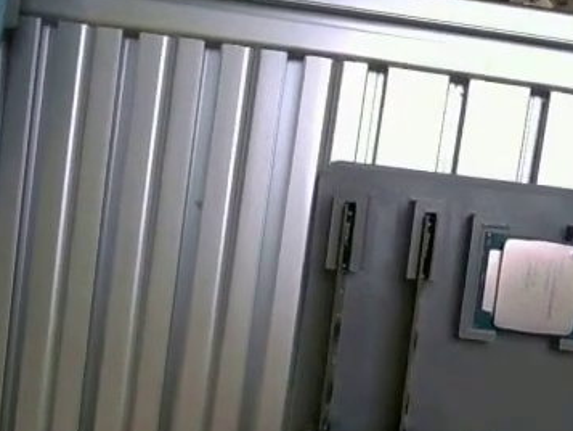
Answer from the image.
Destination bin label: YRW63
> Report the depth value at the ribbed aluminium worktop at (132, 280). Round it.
0.32m
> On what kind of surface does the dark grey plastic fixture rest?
A ribbed metal surface
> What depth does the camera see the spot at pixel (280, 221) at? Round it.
0.31m
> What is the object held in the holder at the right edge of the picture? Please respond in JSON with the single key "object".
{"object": "computer processor (CPU)"}
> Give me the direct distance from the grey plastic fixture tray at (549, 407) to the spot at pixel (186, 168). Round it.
0.21m
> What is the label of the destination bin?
YRW63
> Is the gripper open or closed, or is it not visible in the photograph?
Not visible
